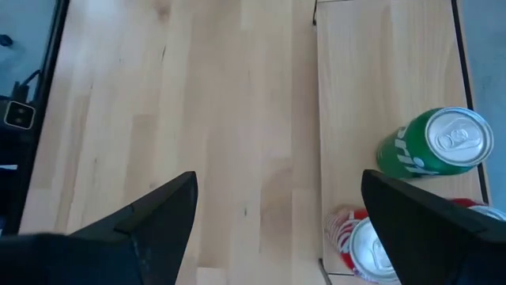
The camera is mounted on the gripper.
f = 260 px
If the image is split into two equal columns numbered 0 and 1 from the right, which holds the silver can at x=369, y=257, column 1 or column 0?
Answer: column 0
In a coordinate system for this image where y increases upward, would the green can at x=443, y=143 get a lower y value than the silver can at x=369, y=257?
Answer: no
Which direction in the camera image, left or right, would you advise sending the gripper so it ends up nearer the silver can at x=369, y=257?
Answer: right
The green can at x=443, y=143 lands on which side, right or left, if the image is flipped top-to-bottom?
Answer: right
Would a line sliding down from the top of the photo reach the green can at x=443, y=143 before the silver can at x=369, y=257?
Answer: yes
